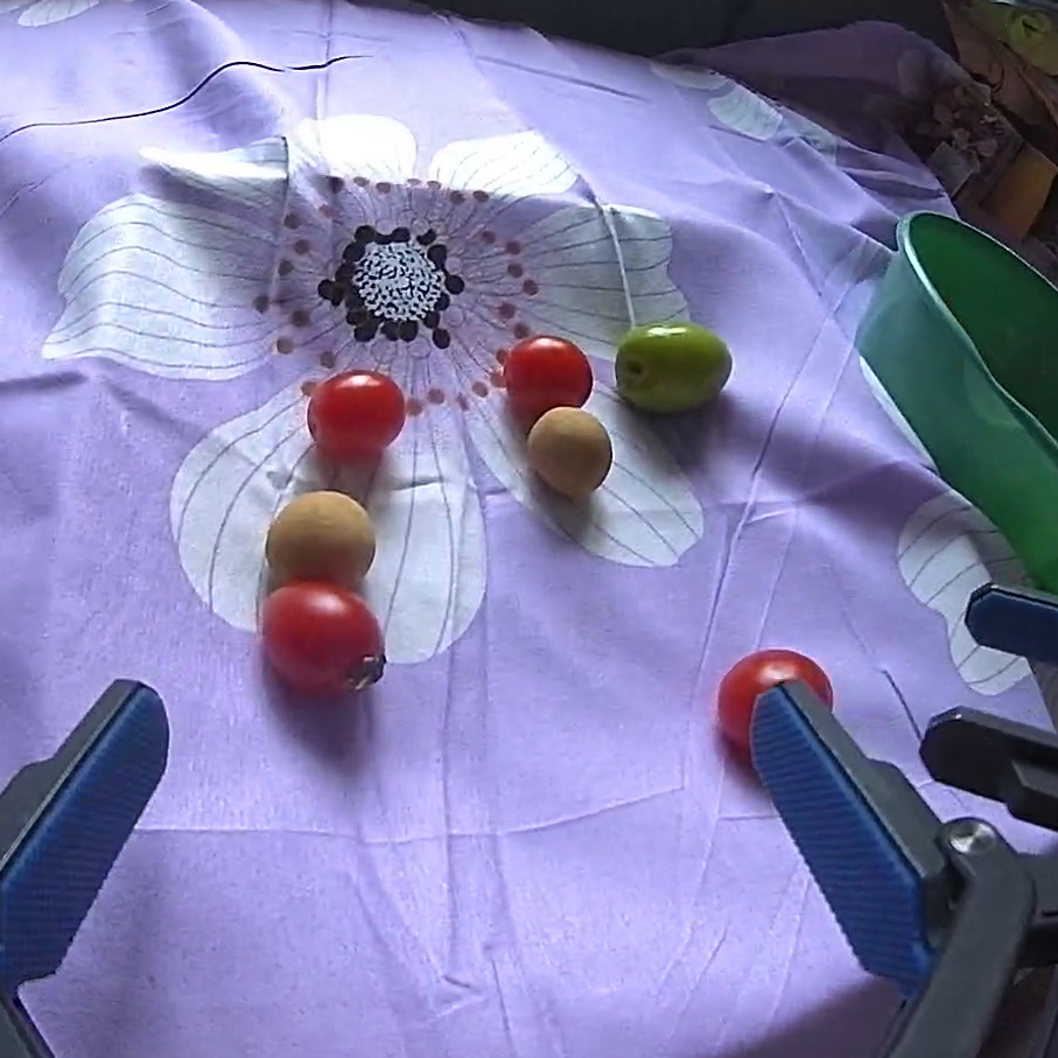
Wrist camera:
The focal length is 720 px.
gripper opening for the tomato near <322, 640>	0.03 m.
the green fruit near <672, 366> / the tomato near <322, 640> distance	0.15 m.
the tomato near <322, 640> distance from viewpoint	0.15 m.
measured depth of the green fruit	0.23 m.
